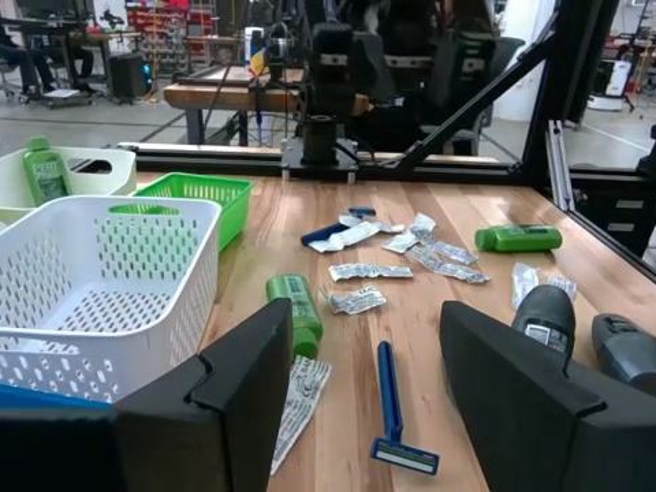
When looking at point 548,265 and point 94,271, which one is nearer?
point 94,271

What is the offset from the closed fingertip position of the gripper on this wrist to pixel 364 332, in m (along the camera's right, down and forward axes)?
(0.019, 0.051, 0.250)

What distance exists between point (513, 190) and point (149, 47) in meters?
4.03

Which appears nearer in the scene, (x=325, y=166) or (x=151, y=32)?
(x=325, y=166)

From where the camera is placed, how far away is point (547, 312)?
0.33m

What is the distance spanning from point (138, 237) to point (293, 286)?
15.2cm

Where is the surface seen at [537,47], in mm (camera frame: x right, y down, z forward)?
(308, -292, 645)

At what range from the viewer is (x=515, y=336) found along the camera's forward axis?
8.3 cm

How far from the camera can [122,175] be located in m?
0.53

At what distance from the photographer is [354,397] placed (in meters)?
0.30

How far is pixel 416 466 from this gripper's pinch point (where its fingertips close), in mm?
171

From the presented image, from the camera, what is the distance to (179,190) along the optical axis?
55.9 centimetres

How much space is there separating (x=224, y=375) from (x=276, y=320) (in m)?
0.03

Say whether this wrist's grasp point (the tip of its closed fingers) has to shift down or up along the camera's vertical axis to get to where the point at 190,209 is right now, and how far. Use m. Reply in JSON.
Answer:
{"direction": "up", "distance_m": 0.053}

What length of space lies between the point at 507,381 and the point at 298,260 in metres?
0.40

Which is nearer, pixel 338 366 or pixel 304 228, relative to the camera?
pixel 338 366

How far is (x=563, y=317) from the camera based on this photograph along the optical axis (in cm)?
32.7

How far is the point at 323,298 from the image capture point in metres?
0.41

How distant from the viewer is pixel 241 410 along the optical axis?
0.07 metres

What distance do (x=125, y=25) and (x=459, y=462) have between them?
4.50m

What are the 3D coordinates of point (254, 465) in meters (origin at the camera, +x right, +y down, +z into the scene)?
(-0.012, 0.037, 0.074)

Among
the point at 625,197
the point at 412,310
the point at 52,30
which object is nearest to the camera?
the point at 412,310

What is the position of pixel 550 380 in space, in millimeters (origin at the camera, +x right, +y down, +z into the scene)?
(34, 20, 66)

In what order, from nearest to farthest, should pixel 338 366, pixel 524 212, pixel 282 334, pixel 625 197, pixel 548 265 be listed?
pixel 282 334 → pixel 338 366 → pixel 548 265 → pixel 524 212 → pixel 625 197

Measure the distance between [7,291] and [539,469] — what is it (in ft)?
1.18

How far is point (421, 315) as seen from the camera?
0.39 m

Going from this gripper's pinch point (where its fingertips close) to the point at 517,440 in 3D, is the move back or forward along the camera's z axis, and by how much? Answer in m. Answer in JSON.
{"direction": "back", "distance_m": 0.037}
